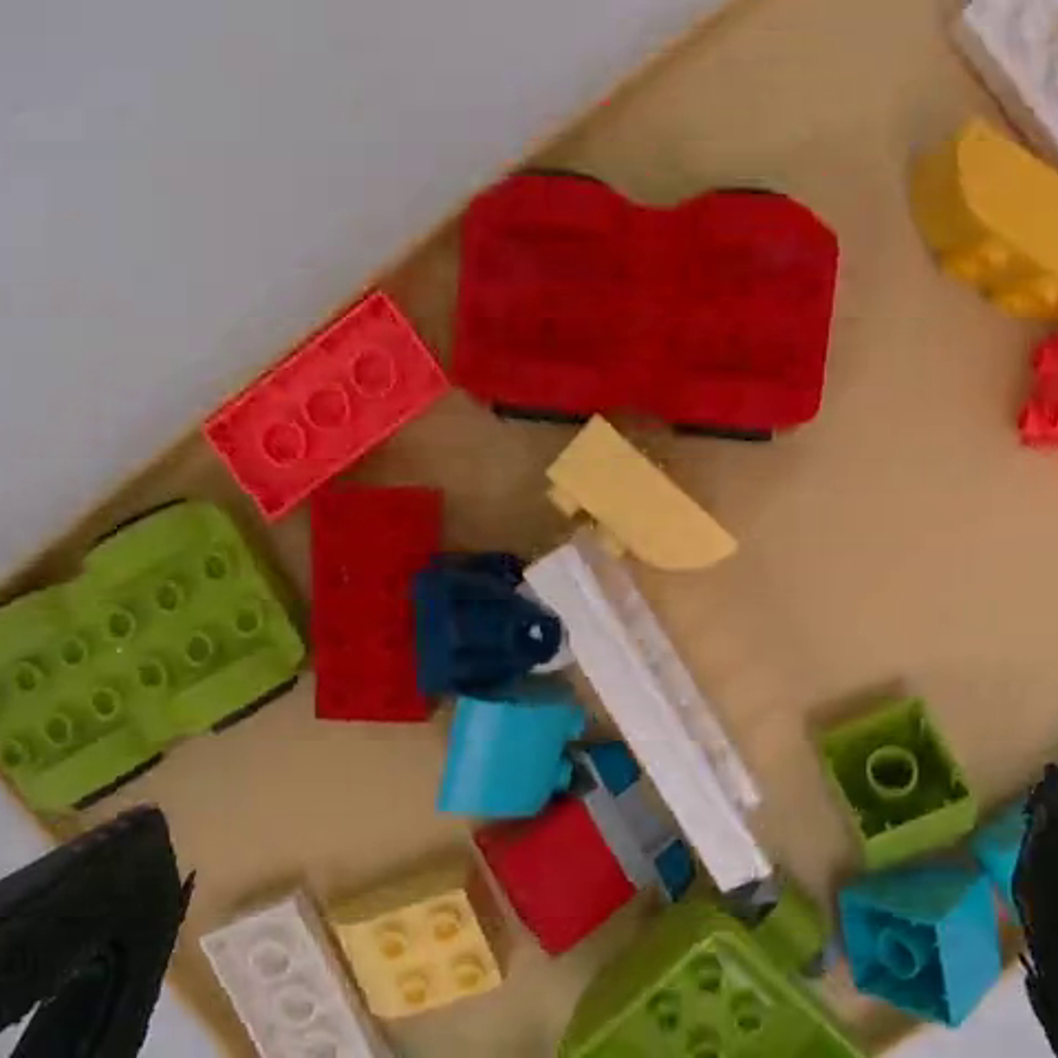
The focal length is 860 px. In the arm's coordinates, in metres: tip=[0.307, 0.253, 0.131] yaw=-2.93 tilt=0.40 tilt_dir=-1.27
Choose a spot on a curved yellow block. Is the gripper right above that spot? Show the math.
Curved yellow block: pixel (646, 516)
Where the gripper would land: (614, 649)
Offset right in the picture ≈ 0.009 m
Offset up in the picture ≈ 0.032 m
Picture right, in the arm's axes = (cos(yaw), sin(yaw)) = (cos(-2.93), sin(-2.93)) = (-0.978, -0.210)
Picture up, in the arm's axes = (-sin(yaw), cos(yaw)) = (0.210, -0.978)
Move = offset right × picture right + offset up × picture up = 0.009 × (-0.978, -0.210) + 0.032 × (0.210, -0.978) = (-0.002, -0.033) m
Goal = tip + move = (0.307, 0.253) + (-0.002, -0.033) = (0.305, 0.220) m
Length of the move = √((-0.002)² + (-0.033)²) = 0.033 m
Lined up (within 0.02 m)? 0.033 ≥ 0.02, so no
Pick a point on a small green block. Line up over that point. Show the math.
Small green block: pixel (900, 783)
Where the gripper would land: (614, 649)
Offset right in the picture ≈ 0.078 m
Offset up in the picture ≈ -0.042 m
Picture right, in the arm's axes = (cos(yaw), sin(yaw)) = (cos(-2.93), sin(-2.93)) = (-0.978, -0.210)
Picture up, in the arm's axes = (-sin(yaw), cos(yaw)) = (0.210, -0.978)
Move = offset right × picture right + offset up × picture up = 0.078 × (-0.978, -0.210) + (-0.042) × (0.210, -0.978) = (-0.085, 0.025) m
Goal = tip + move = (0.307, 0.253) + (-0.085, 0.025) = (0.222, 0.278) m
Length of the move = √((-0.085)² + 0.025²) = 0.089 m
Lined up before the move (within 0.02 m)? 0.089 ≥ 0.02, so no
